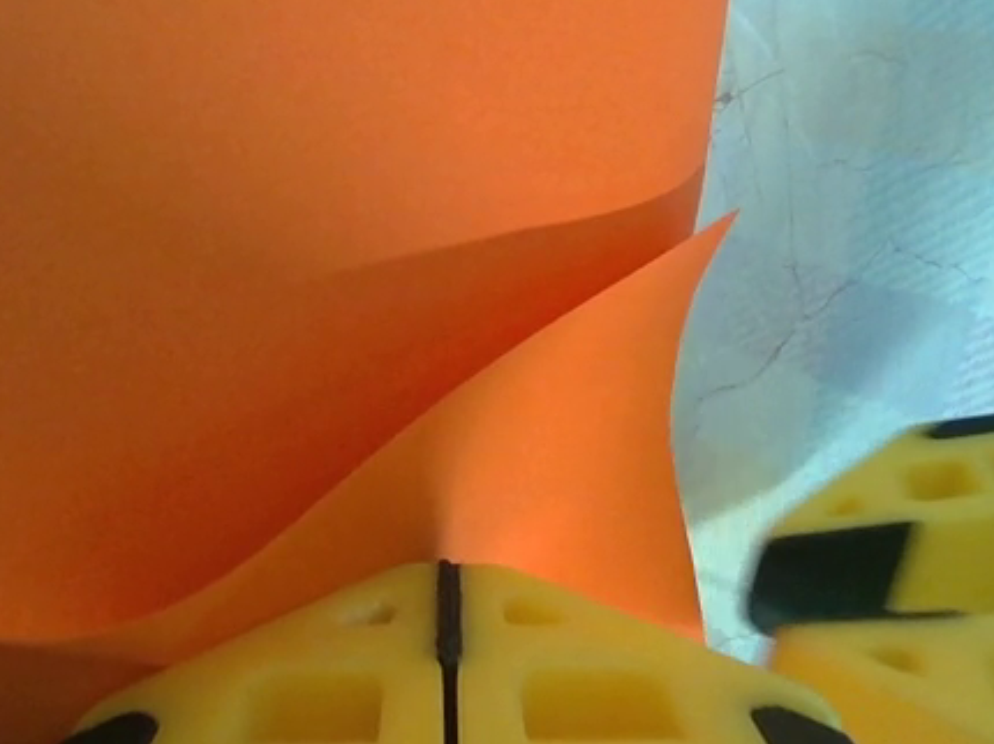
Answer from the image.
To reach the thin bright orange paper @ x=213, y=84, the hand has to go left.
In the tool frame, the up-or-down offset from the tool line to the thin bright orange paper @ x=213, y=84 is 6 centimeters up.
